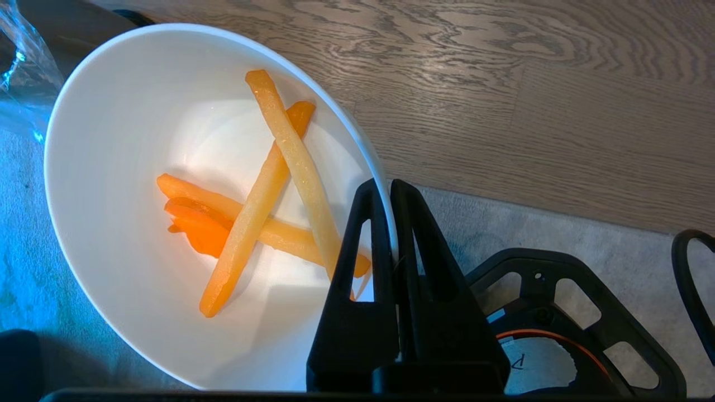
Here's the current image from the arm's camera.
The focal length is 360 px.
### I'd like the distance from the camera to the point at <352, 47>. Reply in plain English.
699 mm or so.

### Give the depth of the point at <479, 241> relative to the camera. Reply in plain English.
Approximately 729 mm.

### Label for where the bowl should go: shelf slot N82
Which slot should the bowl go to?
N82

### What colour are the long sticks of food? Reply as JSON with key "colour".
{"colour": "orange"}

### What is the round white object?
A bowl

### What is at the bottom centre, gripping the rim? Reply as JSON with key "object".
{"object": "black gripper jaws"}

